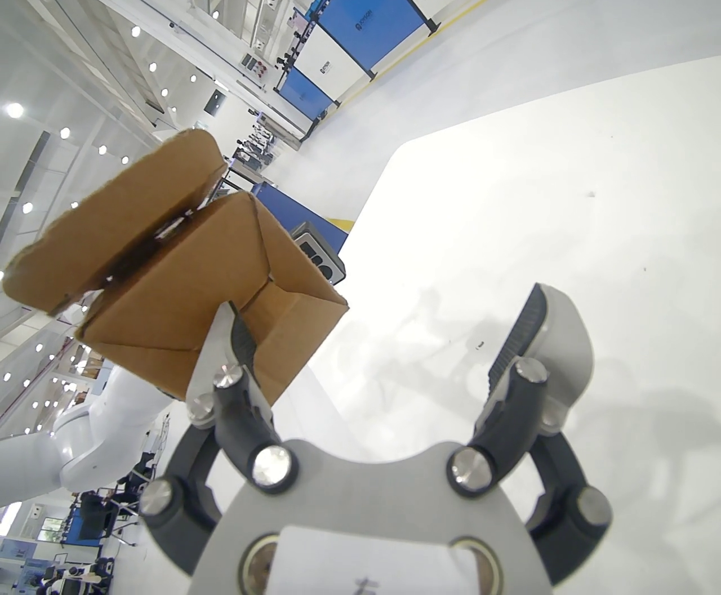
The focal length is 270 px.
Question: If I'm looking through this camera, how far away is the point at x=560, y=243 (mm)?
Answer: Around 294 millimeters.

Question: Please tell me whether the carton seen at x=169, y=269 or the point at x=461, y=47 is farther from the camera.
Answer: The point at x=461, y=47.

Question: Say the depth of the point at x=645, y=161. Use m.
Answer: Around 0.261 meters.

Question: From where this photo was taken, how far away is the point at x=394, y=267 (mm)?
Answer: Around 496 millimeters.

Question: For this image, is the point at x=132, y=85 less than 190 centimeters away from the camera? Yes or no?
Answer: No.

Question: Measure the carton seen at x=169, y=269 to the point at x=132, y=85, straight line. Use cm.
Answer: Around 706.0 centimeters.

